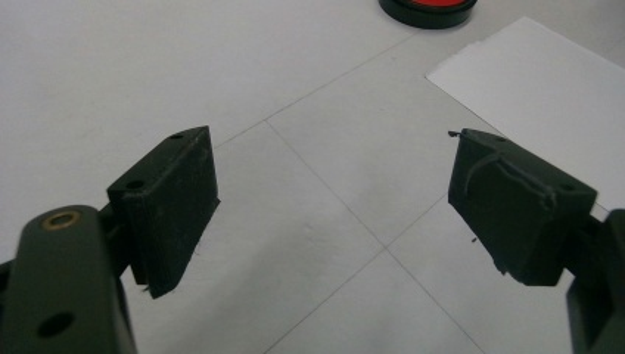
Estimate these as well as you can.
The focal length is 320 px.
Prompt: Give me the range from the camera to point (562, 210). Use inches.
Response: 2.5 inches

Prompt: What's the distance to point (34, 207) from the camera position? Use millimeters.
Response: 145 millimeters

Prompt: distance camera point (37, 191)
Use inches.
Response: 5.9 inches

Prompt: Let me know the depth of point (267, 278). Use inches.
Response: 5.2 inches

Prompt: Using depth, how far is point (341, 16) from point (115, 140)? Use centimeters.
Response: 16.6 centimeters

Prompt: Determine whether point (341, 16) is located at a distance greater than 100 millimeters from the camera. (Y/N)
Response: Y

